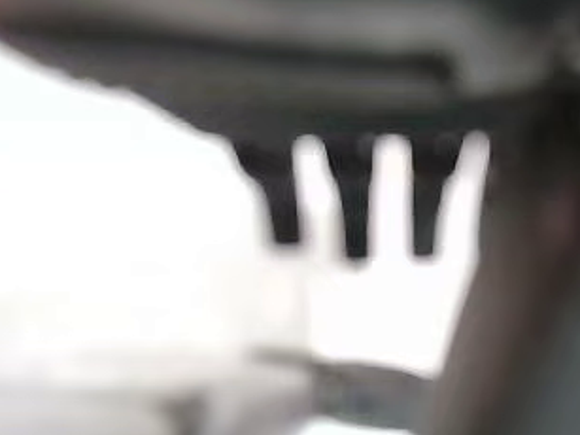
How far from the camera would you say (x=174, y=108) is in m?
0.070

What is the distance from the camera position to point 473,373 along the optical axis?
0.216ft

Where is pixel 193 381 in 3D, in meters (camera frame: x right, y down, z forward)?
(-0.037, 0.064, 0.228)

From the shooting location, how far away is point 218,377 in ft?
0.809

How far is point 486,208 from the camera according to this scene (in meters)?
0.070

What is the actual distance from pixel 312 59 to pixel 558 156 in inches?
1.01

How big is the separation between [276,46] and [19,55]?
0.90 inches

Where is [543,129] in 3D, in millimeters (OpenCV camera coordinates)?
(27, -9, 59)

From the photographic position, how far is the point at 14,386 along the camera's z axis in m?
0.165

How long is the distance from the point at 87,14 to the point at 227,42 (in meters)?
0.010

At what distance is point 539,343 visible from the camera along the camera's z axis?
5.5cm

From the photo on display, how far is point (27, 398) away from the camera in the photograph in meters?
0.153

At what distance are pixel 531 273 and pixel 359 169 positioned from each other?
0.104m

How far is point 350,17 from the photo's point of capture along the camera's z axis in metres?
0.048

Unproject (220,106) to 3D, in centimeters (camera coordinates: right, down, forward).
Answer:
(-0.7, -1.2, 6.9)

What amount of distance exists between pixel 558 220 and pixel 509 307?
0.039ft

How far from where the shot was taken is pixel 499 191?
67 mm

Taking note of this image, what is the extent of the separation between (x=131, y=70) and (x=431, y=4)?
2.9 cm
